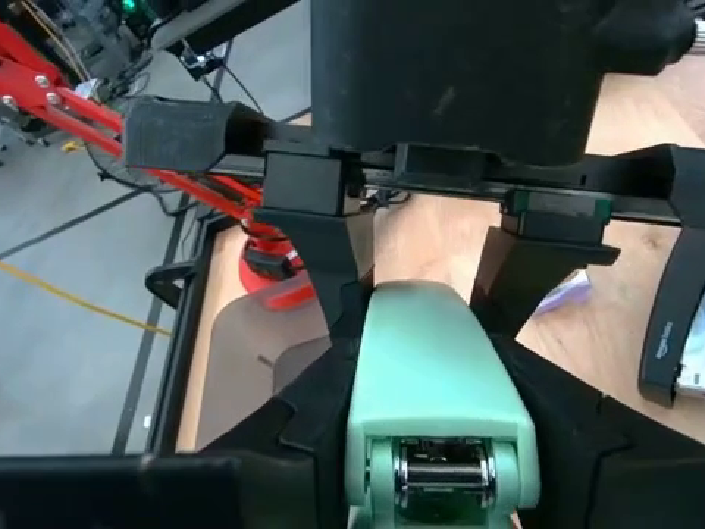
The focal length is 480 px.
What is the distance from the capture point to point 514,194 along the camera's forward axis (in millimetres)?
130

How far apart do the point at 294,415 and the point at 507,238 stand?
8.8 centimetres

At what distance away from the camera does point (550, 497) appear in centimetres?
7.1

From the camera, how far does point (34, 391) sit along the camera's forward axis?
2.222 m

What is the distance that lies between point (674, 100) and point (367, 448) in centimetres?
49.1

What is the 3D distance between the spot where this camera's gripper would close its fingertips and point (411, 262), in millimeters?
356

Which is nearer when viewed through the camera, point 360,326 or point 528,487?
point 528,487

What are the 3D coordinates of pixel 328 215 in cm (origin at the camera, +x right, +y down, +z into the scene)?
(-0.6, -1.3, 13.0)

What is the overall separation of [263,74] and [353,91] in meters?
3.213

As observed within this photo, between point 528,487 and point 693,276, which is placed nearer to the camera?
point 528,487

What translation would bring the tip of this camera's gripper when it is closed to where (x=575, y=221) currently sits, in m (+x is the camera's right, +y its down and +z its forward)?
(0.045, -0.032, 0.016)

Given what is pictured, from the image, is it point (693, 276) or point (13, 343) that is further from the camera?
point (13, 343)

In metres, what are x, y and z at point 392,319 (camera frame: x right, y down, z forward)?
(0.010, 0.013, 0.113)

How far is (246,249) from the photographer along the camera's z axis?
0.529 meters

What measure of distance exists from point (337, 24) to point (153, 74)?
14.395ft

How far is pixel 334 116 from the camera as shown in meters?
0.087

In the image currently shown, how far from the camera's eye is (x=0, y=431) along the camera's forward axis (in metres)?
2.169

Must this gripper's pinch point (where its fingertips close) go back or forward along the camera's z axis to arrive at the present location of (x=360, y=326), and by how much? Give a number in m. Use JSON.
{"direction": "forward", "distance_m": 0.039}

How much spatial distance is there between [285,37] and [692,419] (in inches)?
134.11

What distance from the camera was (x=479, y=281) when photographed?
0.153 m

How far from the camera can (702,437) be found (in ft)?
0.897

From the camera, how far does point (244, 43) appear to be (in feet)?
11.429

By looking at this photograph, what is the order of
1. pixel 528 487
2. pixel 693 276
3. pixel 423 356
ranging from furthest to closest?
pixel 693 276 > pixel 423 356 > pixel 528 487

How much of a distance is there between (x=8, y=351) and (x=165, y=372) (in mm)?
2613

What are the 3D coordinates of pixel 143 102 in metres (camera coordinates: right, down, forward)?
(-0.056, -0.044, 0.131)

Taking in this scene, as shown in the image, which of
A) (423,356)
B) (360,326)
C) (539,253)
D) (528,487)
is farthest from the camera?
(360,326)

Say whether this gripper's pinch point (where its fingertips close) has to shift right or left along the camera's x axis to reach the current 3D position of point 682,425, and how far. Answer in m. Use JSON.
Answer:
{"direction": "right", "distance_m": 0.189}
